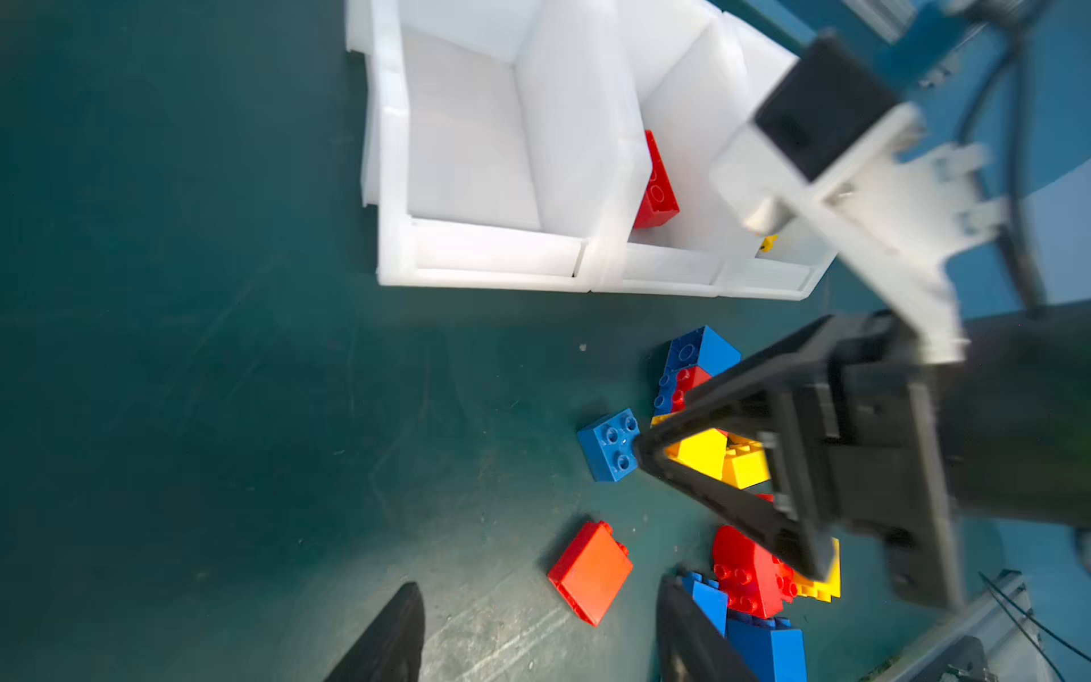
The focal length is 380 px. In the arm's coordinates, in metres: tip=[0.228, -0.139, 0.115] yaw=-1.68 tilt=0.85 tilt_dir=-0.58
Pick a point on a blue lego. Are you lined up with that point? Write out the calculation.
Blue lego: pixel (608, 436)
Spot straight below the gripper: (434, 529)
Error right in the picture ≈ 0.092 m
Error up in the picture ≈ 0.042 m
Picture right, in the arm's axes = (cos(yaw), sin(yaw)) = (cos(-1.68), sin(-1.68)) = (-0.109, -0.994)
Picture up, in the arm's axes = (-sin(yaw), cos(yaw)) = (0.994, -0.109)
Move = error right × picture right + error up × picture up = 0.092 × (-0.109, -0.994) + 0.042 × (0.994, -0.109) = (0.032, -0.096) m
Target = tip + move = (0.228, -0.139) + (0.032, -0.096) = (0.260, -0.235) m
Length of the move = √(0.032² + (-0.096)²) = 0.101 m
Lined up (within 0.02 m)? 0.101 ≥ 0.02, so no
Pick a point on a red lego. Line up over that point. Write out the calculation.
Red lego: pixel (592, 569)
Spot straight below the gripper: (434, 529)
Error right in the picture ≈ 0.083 m
Error up in the picture ≈ -0.023 m
Picture right, in the arm's axes = (cos(yaw), sin(yaw)) = (cos(-1.68), sin(-1.68)) = (-0.109, -0.994)
Picture up, in the arm's axes = (-sin(yaw), cos(yaw)) = (0.994, -0.109)
Move = error right × picture right + error up × picture up = 0.083 × (-0.109, -0.994) + (-0.023) × (0.994, -0.109) = (-0.032, -0.080) m
Target = tip + move = (0.228, -0.139) + (-0.032, -0.080) = (0.196, -0.219) m
Length of the move = √((-0.032)² + (-0.080)²) = 0.086 m
Already lined up (within 0.02 m)? 0.086 ≥ 0.02, so no
